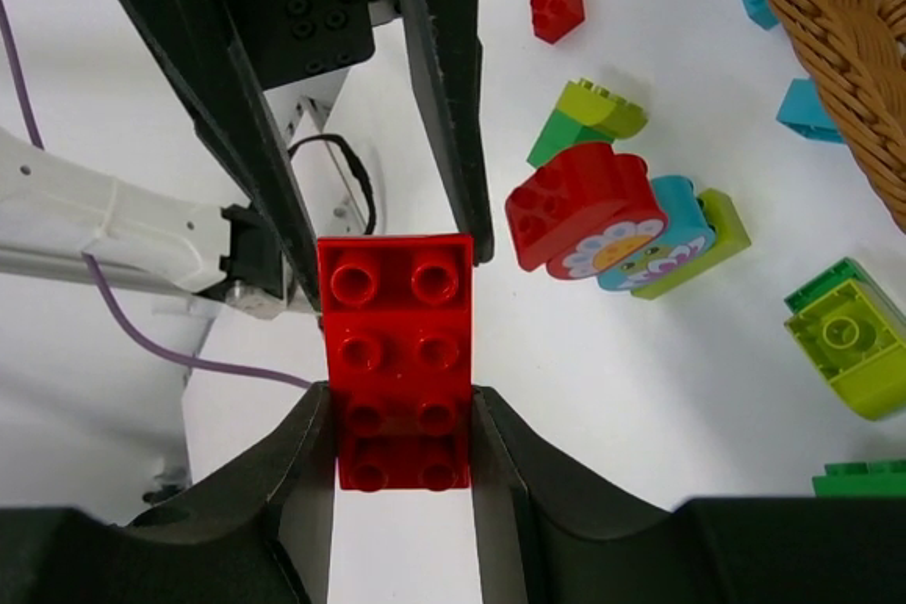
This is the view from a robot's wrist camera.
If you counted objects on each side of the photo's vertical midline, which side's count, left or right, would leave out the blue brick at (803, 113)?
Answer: left
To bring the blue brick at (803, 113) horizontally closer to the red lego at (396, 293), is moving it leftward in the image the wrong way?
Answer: no
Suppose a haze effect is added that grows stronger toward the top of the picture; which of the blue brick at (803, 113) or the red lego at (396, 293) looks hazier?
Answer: the blue brick
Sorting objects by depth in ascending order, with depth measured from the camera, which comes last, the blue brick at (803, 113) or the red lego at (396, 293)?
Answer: the blue brick
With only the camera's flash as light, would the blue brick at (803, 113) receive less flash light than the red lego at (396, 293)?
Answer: yes
